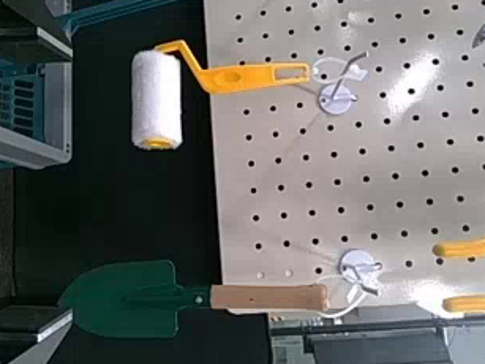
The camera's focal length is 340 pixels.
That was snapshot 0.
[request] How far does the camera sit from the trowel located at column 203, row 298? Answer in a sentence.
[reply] The camera sees the trowel located at column 203, row 298 at a depth of 264 mm.
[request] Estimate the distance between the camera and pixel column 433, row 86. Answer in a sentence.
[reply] The range from the camera to pixel column 433, row 86 is 356 mm.
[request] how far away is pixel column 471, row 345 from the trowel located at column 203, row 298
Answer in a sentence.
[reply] The Euclidean distance from the trowel located at column 203, row 298 to pixel column 471, row 345 measures 526 mm.
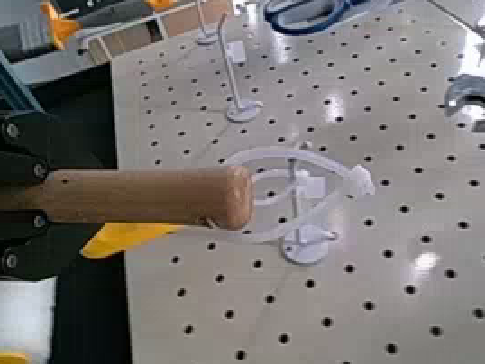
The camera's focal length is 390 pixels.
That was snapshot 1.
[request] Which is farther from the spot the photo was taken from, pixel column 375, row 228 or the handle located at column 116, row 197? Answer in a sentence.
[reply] Checking pixel column 375, row 228 against the handle located at column 116, row 197, the farther from the camera turns out to be pixel column 375, row 228.
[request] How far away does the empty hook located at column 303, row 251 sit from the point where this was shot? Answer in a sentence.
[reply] The empty hook located at column 303, row 251 is at a depth of 275 mm.
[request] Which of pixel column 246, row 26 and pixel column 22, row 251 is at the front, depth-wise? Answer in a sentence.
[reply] Of the two, pixel column 246, row 26 and pixel column 22, row 251, the one nearest the camera is pixel column 22, row 251.
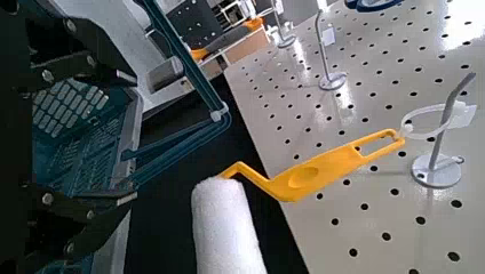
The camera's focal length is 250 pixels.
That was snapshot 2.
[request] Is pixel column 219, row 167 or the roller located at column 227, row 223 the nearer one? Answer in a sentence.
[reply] Between pixel column 219, row 167 and the roller located at column 227, row 223, the one that comes first in depth is the roller located at column 227, row 223.
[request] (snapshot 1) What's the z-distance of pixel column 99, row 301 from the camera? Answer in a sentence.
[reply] Pixel column 99, row 301 has a depth from the camera of 311 mm.
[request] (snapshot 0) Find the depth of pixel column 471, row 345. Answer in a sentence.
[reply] Along the camera's viewing axis, pixel column 471, row 345 is 552 mm out.
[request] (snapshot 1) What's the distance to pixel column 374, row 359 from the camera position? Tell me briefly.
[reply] Pixel column 374, row 359 sits 220 mm from the camera.
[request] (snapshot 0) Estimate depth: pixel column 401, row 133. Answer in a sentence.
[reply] The camera is separated from pixel column 401, row 133 by 352 mm.
